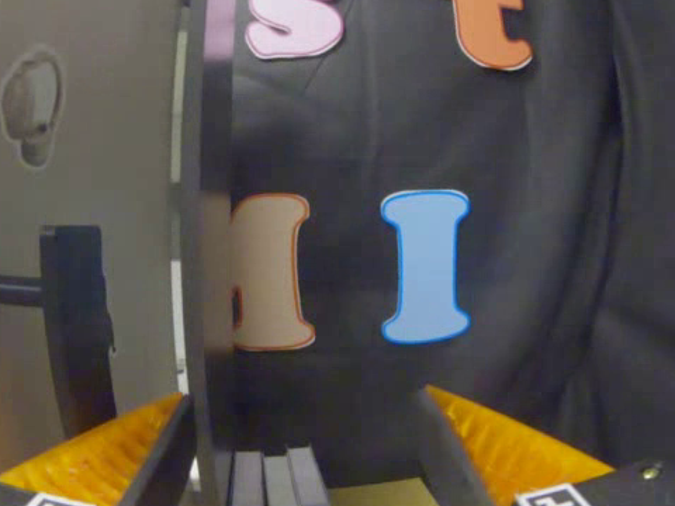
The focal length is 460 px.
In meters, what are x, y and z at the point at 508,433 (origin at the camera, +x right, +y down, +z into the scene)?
(0.050, 0.060, 0.115)

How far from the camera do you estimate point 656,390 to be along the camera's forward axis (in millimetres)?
720

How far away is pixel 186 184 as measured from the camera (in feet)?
1.040

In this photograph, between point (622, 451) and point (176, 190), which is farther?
point (622, 451)

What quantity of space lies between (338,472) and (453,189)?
70.4 centimetres

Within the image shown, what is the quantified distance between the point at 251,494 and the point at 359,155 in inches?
25.03

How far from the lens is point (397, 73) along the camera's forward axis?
78.2 cm

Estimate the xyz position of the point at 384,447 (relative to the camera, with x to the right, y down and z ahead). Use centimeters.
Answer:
(10.7, 46.8, 87.0)

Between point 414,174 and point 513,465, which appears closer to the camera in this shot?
point 513,465

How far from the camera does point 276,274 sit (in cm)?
78.5

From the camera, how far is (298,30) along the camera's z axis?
0.763 meters

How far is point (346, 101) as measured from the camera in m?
0.782

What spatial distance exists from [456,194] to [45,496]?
81.4 centimetres

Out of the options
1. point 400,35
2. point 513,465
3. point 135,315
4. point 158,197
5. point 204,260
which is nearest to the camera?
point 513,465

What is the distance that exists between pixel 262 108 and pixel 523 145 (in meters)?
0.512

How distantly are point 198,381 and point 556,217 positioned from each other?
756 mm

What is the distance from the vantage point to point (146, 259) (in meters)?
0.288

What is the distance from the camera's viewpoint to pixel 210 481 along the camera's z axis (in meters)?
0.344

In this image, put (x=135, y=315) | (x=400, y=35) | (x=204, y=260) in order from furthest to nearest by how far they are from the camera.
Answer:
(x=400, y=35) > (x=204, y=260) > (x=135, y=315)

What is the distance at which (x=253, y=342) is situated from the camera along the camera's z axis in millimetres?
791

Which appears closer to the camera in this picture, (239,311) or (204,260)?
(204,260)

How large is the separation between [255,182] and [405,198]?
27.3 centimetres

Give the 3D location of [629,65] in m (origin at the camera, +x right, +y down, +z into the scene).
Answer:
(0.653, -0.437, 0.753)
